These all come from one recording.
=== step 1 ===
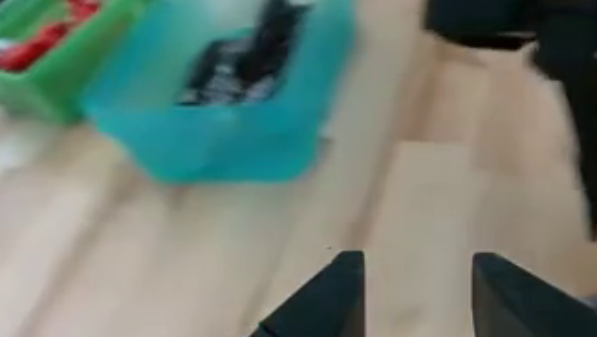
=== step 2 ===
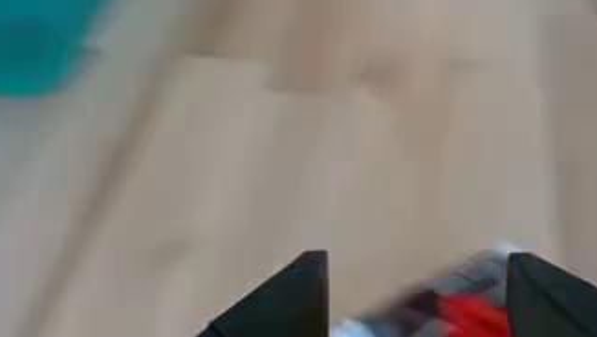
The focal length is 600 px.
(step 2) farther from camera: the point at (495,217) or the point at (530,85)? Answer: That's the point at (530,85).
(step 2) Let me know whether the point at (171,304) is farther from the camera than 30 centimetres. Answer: nope
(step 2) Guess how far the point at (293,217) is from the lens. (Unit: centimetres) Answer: About 23.5 centimetres from the camera.
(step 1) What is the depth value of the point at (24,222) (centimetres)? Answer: 39.6 centimetres or so.
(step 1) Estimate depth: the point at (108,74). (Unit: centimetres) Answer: The depth is 36.5 centimetres.
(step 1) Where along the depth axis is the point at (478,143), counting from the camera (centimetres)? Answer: Maybe 32.9 centimetres.
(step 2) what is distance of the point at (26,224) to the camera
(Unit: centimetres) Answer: I'd say 24.5 centimetres.
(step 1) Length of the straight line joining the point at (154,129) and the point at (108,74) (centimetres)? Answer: ~5.6 centimetres
